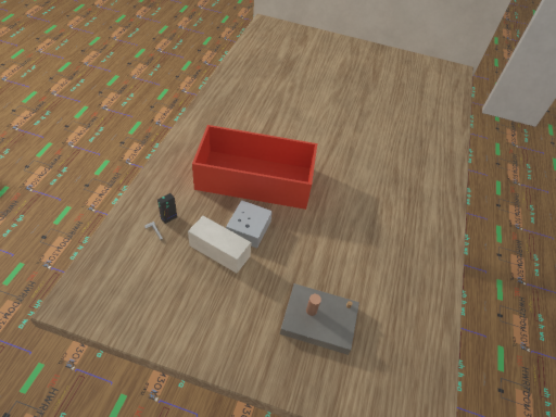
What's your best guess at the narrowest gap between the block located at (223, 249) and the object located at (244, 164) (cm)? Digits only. 9
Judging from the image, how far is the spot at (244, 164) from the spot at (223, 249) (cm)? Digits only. 23
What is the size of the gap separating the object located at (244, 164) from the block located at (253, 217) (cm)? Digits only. 3
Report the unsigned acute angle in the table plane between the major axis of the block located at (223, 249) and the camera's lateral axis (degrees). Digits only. 31
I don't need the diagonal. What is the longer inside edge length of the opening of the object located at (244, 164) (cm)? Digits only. 21
